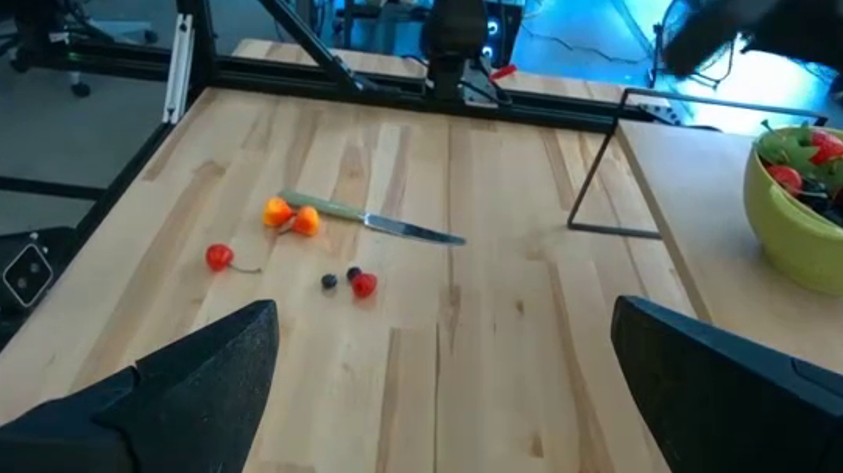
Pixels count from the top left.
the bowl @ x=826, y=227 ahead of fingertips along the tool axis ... 6.9 inches
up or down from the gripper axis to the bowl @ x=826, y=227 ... down
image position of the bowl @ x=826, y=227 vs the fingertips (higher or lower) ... higher
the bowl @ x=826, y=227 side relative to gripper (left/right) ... right
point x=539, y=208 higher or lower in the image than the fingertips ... higher
